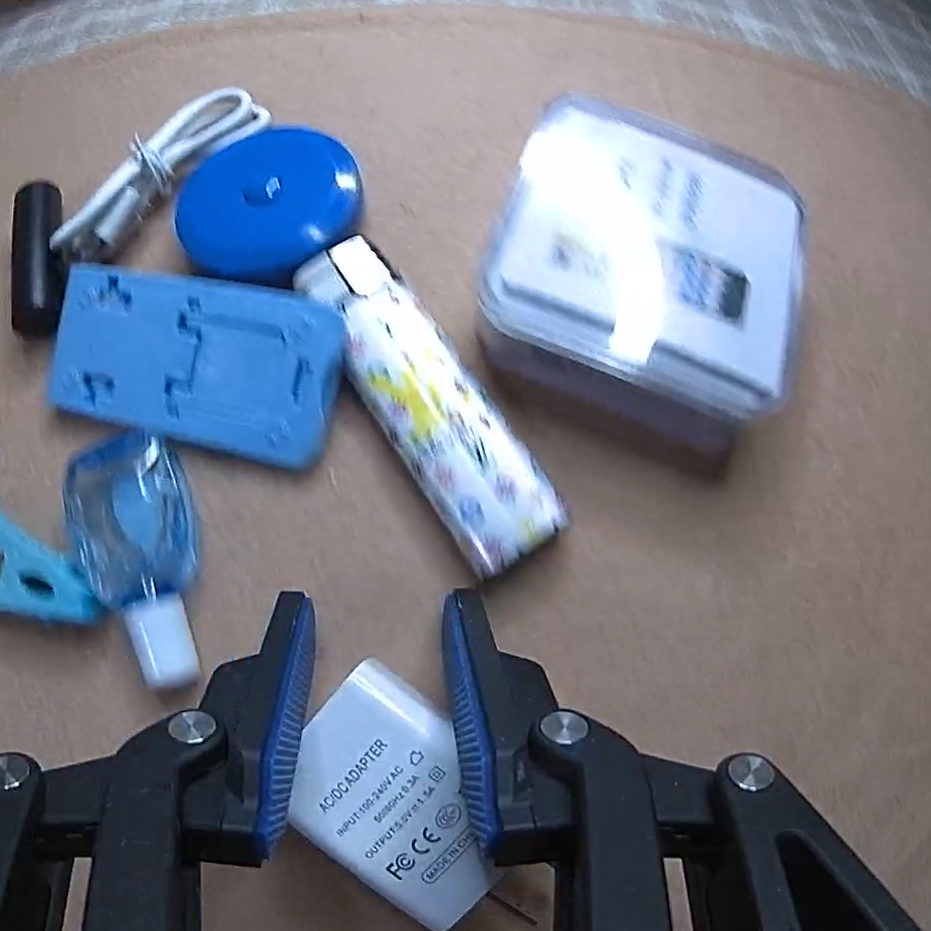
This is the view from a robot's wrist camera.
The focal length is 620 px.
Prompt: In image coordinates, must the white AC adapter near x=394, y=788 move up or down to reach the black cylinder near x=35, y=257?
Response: Up.

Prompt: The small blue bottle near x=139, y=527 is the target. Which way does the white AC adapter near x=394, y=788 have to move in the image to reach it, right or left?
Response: Left.

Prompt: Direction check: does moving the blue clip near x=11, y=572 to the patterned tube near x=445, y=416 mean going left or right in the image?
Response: Right.

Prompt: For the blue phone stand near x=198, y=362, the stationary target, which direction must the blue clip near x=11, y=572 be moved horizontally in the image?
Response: Right.

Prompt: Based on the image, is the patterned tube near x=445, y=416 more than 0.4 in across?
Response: Yes.

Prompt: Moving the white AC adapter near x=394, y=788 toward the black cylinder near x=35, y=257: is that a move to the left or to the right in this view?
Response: Left.

